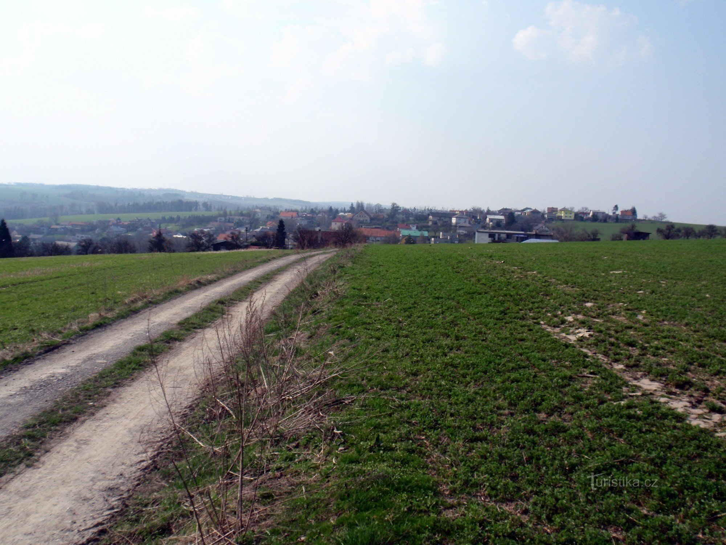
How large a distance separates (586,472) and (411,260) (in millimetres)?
20443

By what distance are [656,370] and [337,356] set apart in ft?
19.8

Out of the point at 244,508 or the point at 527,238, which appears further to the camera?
the point at 527,238

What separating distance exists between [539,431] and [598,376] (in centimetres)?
237

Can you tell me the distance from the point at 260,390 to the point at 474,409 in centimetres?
340

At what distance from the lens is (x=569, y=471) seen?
183 inches

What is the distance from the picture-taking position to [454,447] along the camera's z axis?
206 inches

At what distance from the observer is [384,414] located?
6203mm

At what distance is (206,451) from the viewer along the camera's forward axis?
5.54 metres

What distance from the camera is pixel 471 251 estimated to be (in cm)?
3000

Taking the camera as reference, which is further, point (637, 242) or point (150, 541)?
point (637, 242)

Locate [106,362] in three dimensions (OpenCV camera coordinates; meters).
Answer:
(-5.85, 2.06, 8.98)

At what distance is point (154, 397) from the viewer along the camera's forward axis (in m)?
7.38

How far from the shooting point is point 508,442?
527cm

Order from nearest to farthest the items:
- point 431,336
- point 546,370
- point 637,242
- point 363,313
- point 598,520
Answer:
point 598,520
point 546,370
point 431,336
point 363,313
point 637,242

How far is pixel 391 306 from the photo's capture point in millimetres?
12727

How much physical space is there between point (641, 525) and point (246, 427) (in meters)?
5.12

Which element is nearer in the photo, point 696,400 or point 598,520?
point 598,520

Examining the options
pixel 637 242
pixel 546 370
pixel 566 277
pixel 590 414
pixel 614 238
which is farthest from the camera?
pixel 614 238

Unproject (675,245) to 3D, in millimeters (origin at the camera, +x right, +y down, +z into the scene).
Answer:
(23327, -2020, 29406)

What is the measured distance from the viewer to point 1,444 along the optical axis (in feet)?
18.6

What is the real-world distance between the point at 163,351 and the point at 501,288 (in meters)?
11.1

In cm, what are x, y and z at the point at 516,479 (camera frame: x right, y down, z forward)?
(180, 242, 461)
